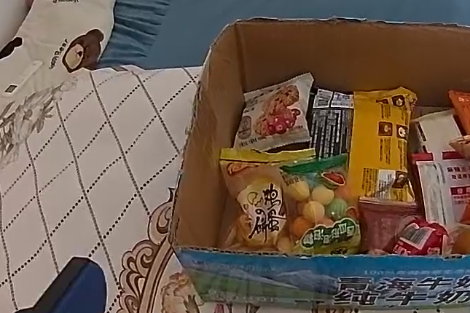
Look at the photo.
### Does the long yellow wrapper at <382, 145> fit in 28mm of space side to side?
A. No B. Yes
A

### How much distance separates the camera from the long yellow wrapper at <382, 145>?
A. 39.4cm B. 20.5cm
A

